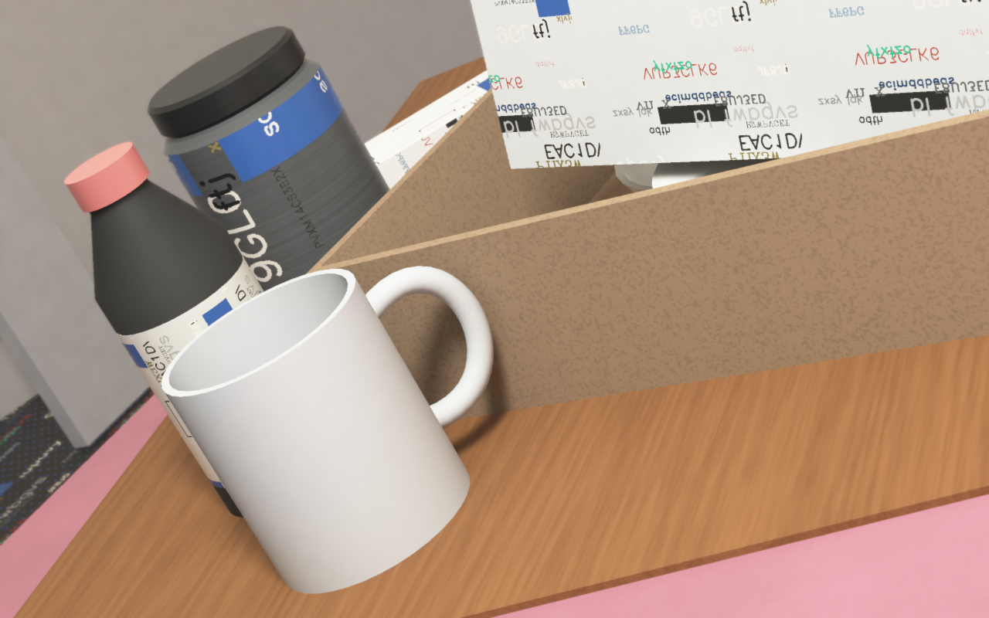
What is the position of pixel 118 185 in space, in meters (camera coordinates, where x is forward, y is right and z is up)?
(0.794, -0.143, 0.047)

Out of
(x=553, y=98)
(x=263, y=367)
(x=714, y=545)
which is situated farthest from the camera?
(x=553, y=98)

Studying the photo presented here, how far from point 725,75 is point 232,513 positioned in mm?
269

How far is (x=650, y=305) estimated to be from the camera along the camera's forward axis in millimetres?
738

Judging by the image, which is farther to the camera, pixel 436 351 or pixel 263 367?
pixel 436 351

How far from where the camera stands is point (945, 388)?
657mm

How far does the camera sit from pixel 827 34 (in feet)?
2.364

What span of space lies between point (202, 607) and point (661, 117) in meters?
0.250

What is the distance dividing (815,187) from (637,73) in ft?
0.388

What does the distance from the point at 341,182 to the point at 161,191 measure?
9.4cm

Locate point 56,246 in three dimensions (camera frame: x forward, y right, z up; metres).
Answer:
(3.433, -0.719, 0.103)

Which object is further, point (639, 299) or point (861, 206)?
point (639, 299)

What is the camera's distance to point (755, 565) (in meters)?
0.626

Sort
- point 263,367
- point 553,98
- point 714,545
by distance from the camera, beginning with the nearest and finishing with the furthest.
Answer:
1. point 714,545
2. point 263,367
3. point 553,98

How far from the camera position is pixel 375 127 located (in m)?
4.091

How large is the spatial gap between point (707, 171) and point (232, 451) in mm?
206

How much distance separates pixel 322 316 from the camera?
0.777 m

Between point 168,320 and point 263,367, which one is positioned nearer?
point 263,367

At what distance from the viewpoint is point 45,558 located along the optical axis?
2.996 ft

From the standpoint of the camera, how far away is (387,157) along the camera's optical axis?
3.473 ft

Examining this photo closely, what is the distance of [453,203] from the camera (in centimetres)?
88.4

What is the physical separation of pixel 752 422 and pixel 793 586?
10.3 centimetres

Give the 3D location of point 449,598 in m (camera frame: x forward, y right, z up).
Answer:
(0.695, -0.015, -0.096)
